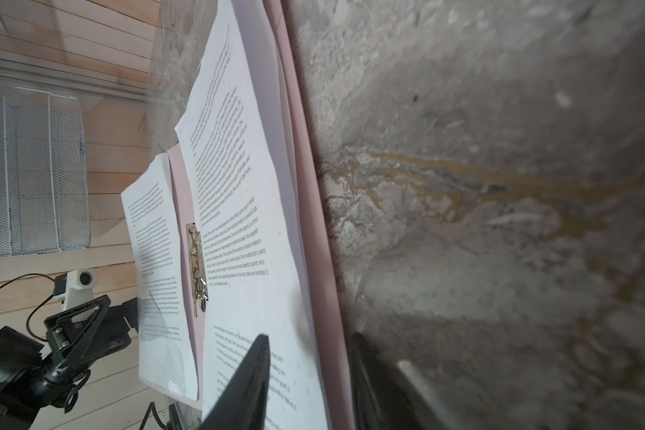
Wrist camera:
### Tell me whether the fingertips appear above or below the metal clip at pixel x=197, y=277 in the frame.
below

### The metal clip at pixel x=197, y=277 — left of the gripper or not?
yes

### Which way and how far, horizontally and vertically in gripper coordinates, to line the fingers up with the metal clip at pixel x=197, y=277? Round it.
4 in left, 3 in down

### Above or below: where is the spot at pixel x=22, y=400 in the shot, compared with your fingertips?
below

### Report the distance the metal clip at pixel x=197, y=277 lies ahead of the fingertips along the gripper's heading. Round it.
about 5 in

